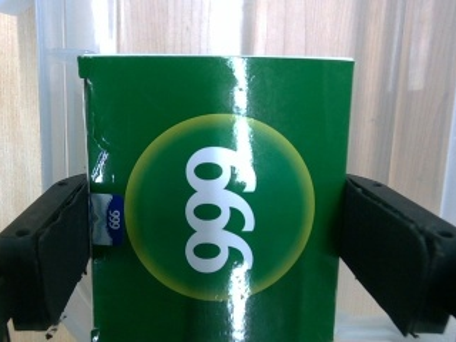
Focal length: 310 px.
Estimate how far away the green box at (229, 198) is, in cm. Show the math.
Real size ≈ 6.9 cm
Opposite edges: (91, 198), (341, 198)
Apparent size = 341 - 91 = 250 px
Distance = focal length * real size / apparent size = 310 * 6.9 / 250 = 8.6 cm
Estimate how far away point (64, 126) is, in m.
0.189
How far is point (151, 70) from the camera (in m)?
0.080
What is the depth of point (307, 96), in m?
0.081
